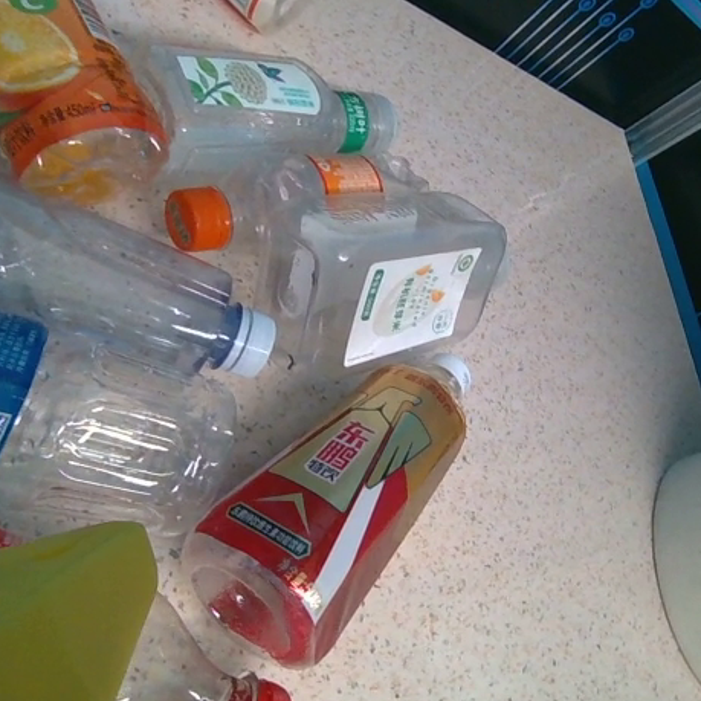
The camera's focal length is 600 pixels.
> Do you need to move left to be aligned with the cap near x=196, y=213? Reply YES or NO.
YES.
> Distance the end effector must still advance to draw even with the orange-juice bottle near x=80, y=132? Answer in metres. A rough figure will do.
0.17
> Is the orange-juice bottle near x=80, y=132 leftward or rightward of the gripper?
left
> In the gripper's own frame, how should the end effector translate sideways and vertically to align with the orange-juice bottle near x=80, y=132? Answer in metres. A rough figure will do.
0.15 left, 0.04 up
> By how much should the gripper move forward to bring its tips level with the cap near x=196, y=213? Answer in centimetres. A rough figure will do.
20
